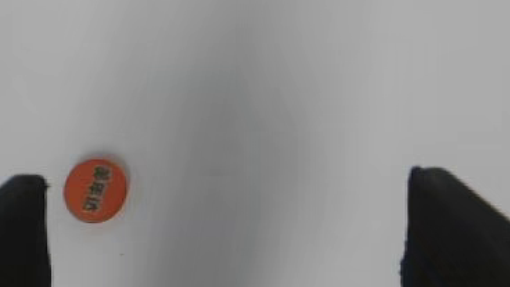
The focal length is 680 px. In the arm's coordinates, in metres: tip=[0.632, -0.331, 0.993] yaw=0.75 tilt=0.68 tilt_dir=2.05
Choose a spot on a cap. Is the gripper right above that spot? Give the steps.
Cap: at (96, 187)
Spot straight below the gripper: (131, 234)
Error right in the picture: about -0.017 m
Error up in the picture: about 0.020 m
Picture right, in the arm's axes = (cos(yaw), sin(yaw)) = (cos(0.75), sin(0.75)) = (0.732, 0.682)
Picture up, in the arm's axes = (-sin(yaw), cos(yaw)) = (-0.682, 0.732)
Move = error right * picture right + error up * picture up = -0.017 * (0.732, 0.682) + 0.020 * (-0.682, 0.732) = (-0.026, 0.003) m
New position = tip + move = (0.632, -0.331) + (-0.026, 0.003) = (0.606, -0.328) m
Distance to move = sqrt((-0.026)^2 + 0.003^2) = 0.026 m
Lined up (within 0.02 m)? 0.026 >= 0.02, so no
